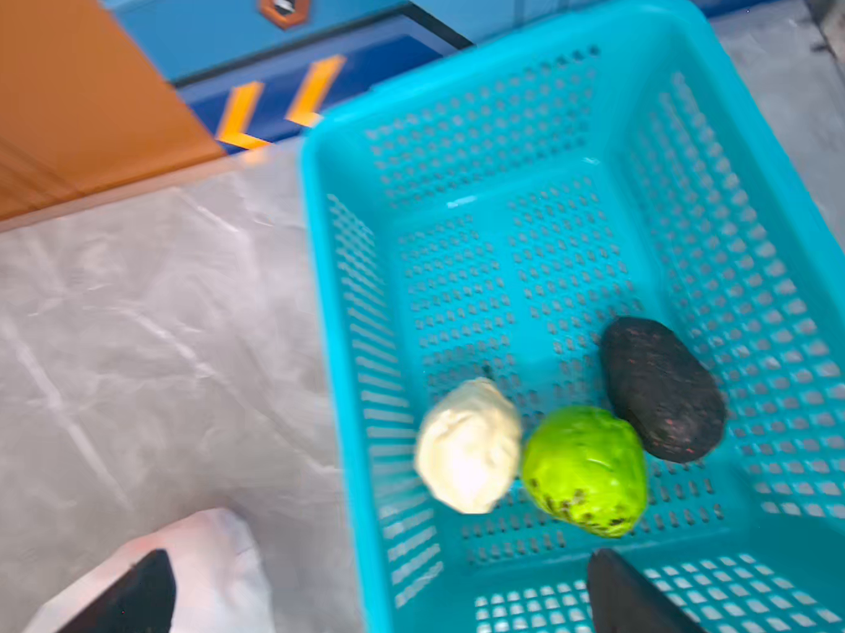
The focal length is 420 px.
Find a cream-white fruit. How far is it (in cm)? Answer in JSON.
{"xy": [469, 436], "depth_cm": 25.8}
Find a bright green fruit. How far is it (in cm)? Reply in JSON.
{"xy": [585, 482], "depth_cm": 23.2}
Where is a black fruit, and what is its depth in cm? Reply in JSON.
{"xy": [663, 392], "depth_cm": 24.9}
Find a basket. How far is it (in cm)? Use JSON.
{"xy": [560, 183], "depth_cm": 35.4}
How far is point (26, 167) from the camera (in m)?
0.471
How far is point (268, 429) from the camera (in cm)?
36.5
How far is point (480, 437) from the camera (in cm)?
25.7
